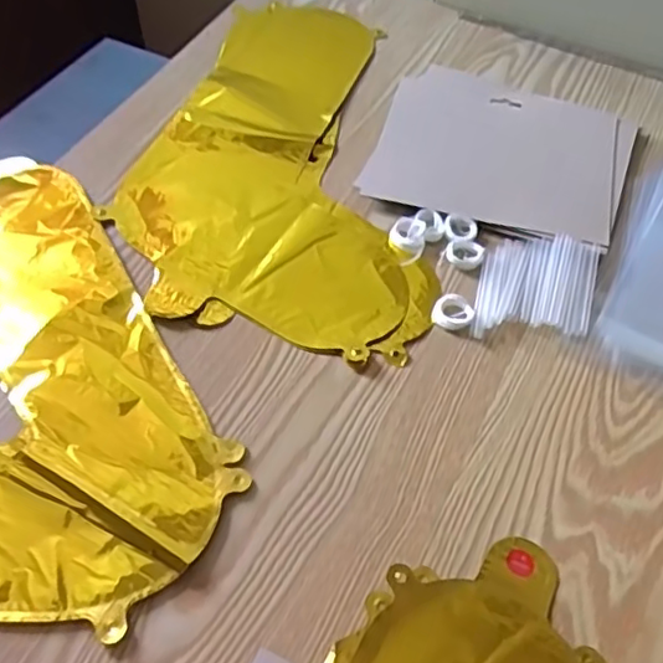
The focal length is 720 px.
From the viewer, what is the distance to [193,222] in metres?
0.561

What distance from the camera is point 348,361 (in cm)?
48.6

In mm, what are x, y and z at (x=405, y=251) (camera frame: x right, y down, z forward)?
(56, -61, 552)

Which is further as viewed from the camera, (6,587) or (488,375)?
(488,375)

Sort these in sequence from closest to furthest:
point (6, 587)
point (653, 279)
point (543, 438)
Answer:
1. point (6, 587)
2. point (543, 438)
3. point (653, 279)

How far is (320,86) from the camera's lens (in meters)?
0.684

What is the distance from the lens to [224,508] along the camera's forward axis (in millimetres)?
416

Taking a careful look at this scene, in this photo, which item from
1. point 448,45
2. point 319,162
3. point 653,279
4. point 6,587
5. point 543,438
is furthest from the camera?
point 448,45

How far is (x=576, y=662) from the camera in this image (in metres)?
0.370

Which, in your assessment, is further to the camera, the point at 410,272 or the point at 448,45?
the point at 448,45

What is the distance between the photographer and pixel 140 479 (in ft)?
1.372

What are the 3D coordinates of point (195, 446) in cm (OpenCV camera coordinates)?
(-8.4, 7.1, 44.0)

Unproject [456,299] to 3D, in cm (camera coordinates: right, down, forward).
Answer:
(8.9, -2.2, 51.5)

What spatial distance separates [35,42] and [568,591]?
1197 mm

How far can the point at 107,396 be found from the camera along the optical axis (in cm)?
45.9

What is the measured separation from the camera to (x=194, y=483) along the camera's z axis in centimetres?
42.0

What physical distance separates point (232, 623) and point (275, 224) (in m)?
0.306

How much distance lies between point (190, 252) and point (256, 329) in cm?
8.9

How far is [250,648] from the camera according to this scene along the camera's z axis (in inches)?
14.54

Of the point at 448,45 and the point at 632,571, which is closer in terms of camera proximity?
the point at 632,571

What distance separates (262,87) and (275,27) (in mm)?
102

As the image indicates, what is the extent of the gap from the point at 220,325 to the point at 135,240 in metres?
0.106

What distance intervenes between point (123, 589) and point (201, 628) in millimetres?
49
